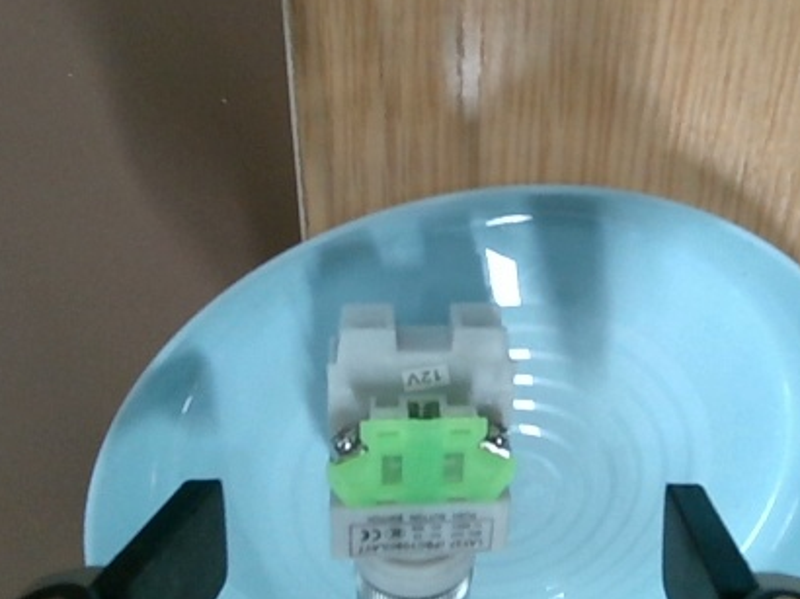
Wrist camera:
the pale blue plate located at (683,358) left-right relation to gripper	right
